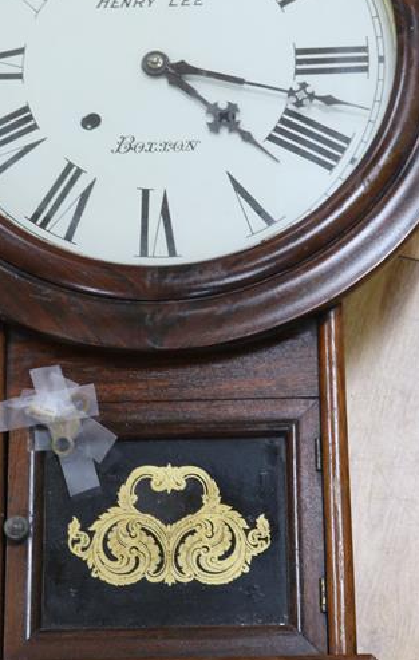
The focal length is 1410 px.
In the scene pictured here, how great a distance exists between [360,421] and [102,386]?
0.26 metres

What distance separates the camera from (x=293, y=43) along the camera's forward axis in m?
1.23

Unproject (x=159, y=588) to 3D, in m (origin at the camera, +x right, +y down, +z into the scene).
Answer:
(-0.04, 0.21, 1.14)

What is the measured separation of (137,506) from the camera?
1153mm

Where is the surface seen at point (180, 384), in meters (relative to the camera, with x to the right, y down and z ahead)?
(-0.02, 0.05, 1.17)

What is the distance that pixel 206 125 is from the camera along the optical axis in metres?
1.22

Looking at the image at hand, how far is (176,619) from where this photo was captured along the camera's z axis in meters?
1.13

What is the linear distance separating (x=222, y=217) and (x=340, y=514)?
0.26 m

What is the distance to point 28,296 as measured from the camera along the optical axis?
1161mm

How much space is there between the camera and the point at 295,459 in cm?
115

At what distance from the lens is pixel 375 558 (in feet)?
4.19

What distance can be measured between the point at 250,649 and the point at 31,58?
1.77 feet

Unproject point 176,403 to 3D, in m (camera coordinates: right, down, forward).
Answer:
(-0.03, 0.06, 1.17)

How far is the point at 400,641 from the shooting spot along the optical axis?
1263 millimetres

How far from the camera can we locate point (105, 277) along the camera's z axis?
116cm

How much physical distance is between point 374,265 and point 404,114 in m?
0.13

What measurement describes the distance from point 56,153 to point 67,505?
30 centimetres

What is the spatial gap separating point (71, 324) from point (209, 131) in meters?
0.21
